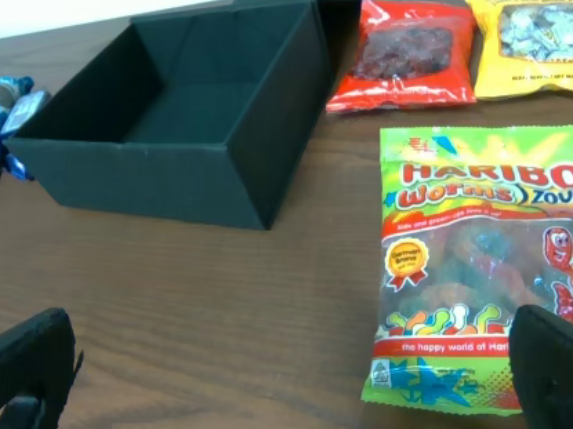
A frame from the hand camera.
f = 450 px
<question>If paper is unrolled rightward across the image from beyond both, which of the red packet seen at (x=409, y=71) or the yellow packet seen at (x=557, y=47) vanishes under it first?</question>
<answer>the red packet</answer>
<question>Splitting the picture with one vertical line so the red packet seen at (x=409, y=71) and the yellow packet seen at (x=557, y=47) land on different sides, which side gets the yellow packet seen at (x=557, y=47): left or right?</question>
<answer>right</answer>
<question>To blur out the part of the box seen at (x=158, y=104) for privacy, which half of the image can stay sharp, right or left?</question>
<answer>right</answer>
